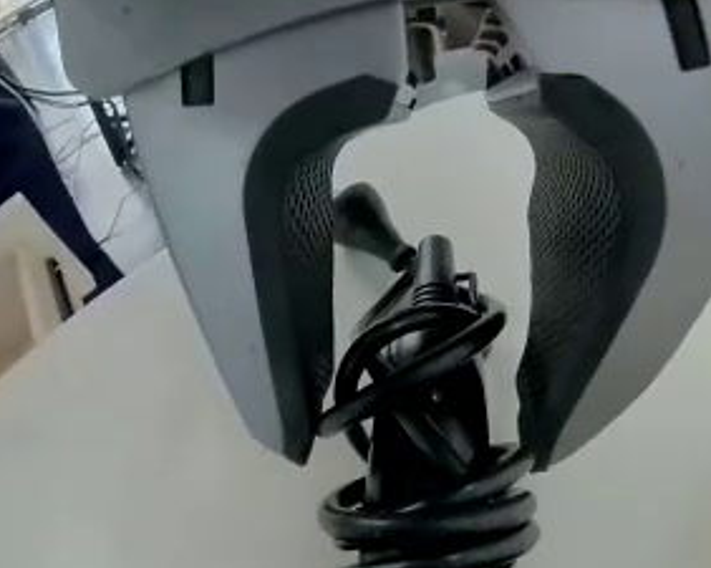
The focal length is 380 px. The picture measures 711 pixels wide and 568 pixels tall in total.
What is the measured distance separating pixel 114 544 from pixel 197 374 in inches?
2.85

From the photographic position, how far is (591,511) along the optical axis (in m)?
0.104

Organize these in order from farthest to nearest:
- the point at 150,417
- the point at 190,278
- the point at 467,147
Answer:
the point at 467,147 → the point at 150,417 → the point at 190,278

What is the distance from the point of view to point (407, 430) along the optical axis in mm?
75

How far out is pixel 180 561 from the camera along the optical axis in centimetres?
10.7

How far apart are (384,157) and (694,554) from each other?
25.0cm

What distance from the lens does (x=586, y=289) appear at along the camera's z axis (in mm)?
90

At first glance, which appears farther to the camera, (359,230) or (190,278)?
(359,230)

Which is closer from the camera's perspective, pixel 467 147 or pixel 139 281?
pixel 139 281

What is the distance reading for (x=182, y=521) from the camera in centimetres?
11.5

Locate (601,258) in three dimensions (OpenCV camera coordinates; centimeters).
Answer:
(6.1, -0.9, 8.5)

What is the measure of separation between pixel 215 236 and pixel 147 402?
3.67 inches

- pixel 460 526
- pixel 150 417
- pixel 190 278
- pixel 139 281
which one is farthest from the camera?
pixel 139 281

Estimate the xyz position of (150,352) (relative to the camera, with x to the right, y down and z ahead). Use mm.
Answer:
(-90, 25, 160)

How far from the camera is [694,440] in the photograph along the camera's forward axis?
113mm

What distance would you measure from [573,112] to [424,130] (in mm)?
184

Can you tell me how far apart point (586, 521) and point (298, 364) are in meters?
0.116

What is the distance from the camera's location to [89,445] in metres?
0.138

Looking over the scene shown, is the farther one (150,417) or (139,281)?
(139,281)

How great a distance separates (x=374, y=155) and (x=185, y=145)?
0.156 m

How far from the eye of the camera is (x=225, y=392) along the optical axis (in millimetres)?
143

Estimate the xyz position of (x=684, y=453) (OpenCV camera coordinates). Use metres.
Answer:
(0.138, 0.064, 0.111)

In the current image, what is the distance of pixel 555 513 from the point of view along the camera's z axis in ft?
0.347
